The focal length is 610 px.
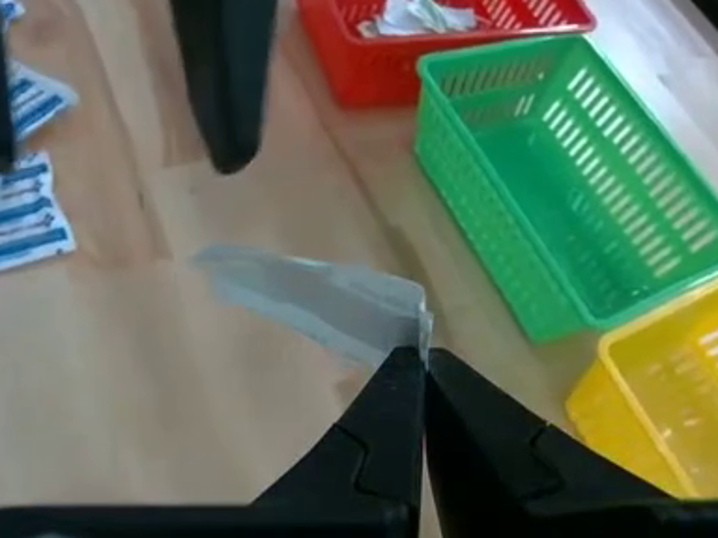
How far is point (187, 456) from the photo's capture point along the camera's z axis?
23.6cm

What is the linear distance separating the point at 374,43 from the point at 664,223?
0.176 metres

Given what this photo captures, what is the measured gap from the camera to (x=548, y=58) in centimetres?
33.5

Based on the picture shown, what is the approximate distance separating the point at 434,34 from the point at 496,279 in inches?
4.91

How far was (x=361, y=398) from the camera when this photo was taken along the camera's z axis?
0.272 feet

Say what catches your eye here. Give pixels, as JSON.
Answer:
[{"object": "grey-silver sachet", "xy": [315, 294]}]

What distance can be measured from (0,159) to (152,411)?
0.181 meters

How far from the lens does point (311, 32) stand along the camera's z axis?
352mm

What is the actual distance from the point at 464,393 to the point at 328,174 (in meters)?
0.245

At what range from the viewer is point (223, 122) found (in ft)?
0.307

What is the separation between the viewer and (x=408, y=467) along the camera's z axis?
64mm

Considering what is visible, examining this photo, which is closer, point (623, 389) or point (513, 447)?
point (513, 447)

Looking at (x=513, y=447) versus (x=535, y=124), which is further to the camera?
(x=535, y=124)

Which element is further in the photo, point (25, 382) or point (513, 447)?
point (25, 382)

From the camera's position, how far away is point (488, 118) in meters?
0.347

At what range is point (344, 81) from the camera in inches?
12.90

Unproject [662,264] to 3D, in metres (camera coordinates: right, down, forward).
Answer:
(0.162, -0.003, 0.318)

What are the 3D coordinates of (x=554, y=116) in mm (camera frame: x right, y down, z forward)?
(115, -90, 357)
